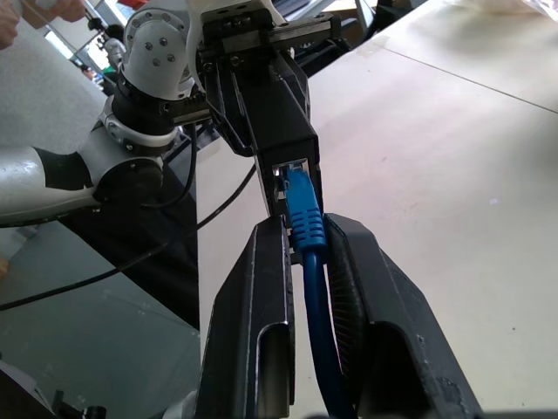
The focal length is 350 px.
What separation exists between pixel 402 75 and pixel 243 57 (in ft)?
1.380

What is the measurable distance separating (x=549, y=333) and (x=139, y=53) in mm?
311

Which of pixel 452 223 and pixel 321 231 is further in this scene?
pixel 452 223

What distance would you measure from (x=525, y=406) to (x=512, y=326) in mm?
45

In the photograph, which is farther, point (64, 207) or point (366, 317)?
point (64, 207)

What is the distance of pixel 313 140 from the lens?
11.4 centimetres

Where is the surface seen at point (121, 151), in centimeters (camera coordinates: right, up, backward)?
(-12.4, 4.7, -27.7)

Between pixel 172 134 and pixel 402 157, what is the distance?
24.8cm

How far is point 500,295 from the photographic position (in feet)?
0.746

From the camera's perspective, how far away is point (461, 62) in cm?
44.8

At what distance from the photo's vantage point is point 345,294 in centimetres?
6.8

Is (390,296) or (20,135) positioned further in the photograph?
(20,135)

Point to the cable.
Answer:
(307,229)

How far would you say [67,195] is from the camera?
0.275m

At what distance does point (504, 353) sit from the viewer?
205 millimetres

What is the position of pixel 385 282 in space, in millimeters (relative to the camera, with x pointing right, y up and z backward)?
(22, -14, -66)

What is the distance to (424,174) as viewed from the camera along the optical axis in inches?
13.74

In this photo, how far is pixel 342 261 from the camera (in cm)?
7.3
